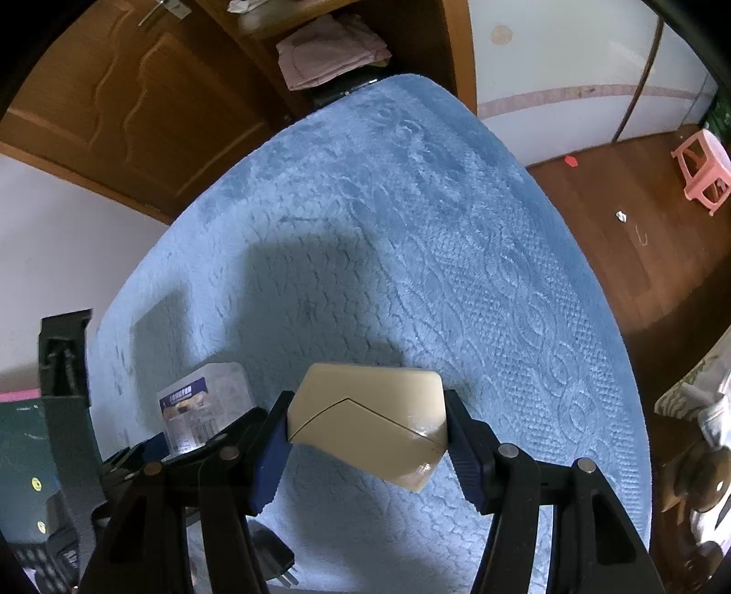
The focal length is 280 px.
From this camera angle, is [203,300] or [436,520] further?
[203,300]

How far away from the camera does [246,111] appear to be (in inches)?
30.52

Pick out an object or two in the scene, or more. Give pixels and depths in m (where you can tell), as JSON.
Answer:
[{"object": "brown wooden panelled door", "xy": [105, 92]}, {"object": "pink plastic stool", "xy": [704, 169]}, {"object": "brown wooden floor", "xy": [640, 256]}, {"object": "blue quilted plush cover", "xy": [411, 238], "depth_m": 0.154}, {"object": "blue blanket", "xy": [389, 256], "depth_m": 0.156}]

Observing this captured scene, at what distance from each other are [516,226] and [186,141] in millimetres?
1216

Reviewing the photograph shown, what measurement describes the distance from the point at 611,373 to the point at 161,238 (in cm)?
40.2

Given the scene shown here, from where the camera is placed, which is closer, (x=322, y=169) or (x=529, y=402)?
(x=529, y=402)

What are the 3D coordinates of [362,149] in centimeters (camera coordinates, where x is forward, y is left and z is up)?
(17.0, 0.5, 12.1)

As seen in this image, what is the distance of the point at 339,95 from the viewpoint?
0.54m

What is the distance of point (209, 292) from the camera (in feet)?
0.65

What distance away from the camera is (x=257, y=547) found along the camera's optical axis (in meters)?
0.14

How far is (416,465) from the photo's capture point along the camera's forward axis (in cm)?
9.3

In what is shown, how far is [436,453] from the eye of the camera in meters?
0.09

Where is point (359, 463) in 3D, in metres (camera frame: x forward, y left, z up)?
(0.094, 0.004, -0.051)

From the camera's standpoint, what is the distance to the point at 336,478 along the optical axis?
0.15 metres

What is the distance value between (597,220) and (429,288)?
0.94 metres

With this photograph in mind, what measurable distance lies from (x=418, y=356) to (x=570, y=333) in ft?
0.28

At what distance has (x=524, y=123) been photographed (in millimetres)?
525
